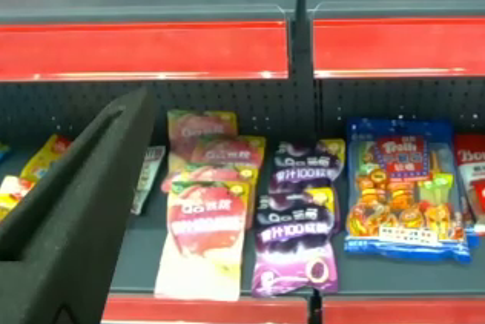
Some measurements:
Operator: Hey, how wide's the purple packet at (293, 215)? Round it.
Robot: about 9 cm
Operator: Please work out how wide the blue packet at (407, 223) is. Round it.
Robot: about 15 cm
